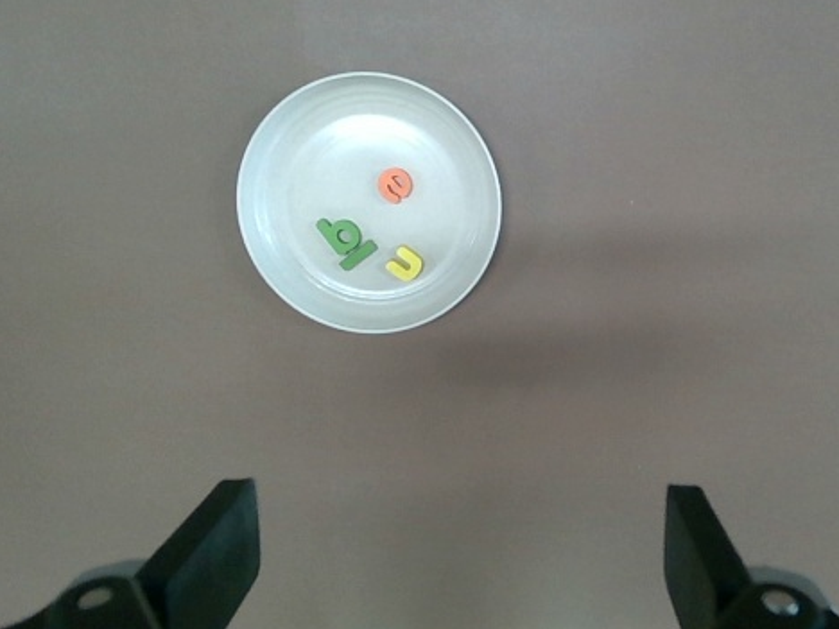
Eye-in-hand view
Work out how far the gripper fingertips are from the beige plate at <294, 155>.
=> 421 millimeters
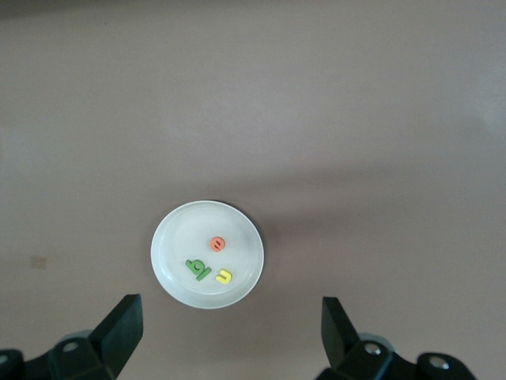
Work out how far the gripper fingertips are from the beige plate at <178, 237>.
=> 409 millimeters
